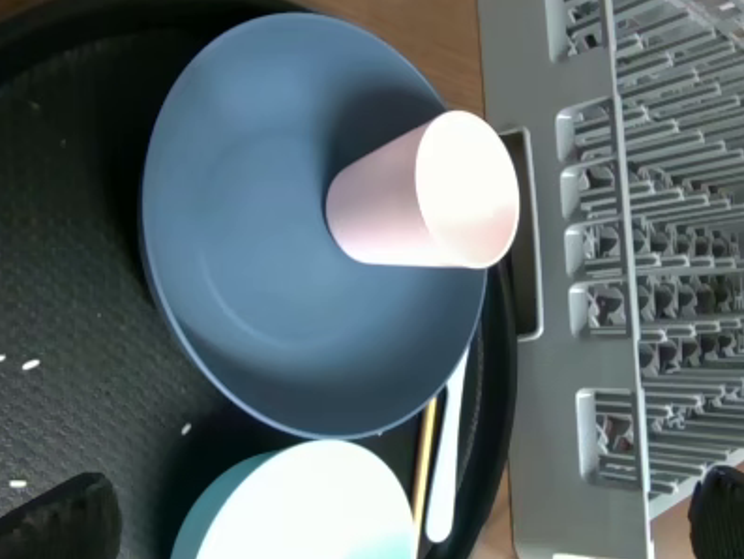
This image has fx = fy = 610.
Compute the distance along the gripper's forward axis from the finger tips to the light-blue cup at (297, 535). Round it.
Approx. 15 cm.
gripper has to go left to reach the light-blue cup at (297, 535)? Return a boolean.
True
